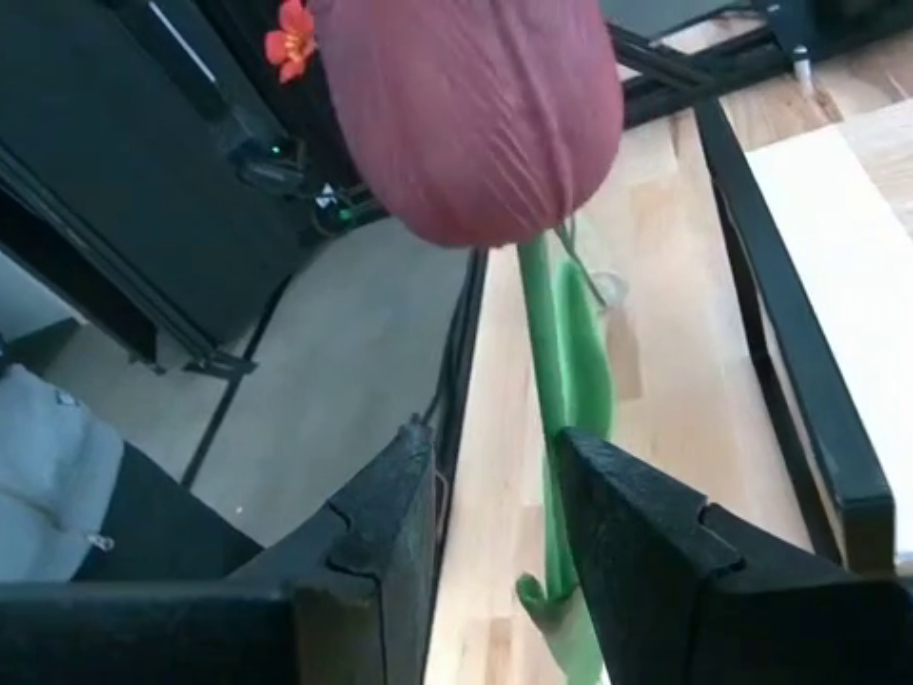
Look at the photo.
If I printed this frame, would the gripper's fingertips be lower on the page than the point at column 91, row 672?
No.
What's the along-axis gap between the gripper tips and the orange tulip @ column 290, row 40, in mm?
217 millimetres.
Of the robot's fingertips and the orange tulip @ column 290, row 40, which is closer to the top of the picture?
The orange tulip @ column 290, row 40.
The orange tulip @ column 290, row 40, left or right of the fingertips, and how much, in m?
Left 0.084 metres.
